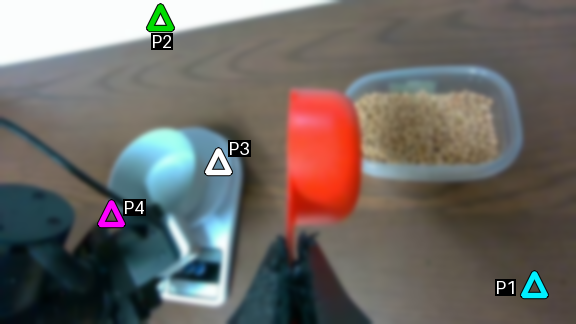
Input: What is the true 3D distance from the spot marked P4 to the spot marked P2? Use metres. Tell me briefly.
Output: Looks like 0.358 meters.
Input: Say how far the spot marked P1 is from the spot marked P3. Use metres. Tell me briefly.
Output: About 0.350 meters.
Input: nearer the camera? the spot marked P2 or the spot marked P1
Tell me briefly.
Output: Closer: the spot marked P1
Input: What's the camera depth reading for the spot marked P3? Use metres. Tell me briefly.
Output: 0.372 meters.
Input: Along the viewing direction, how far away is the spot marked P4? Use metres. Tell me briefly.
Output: 0.438 meters from the camera.
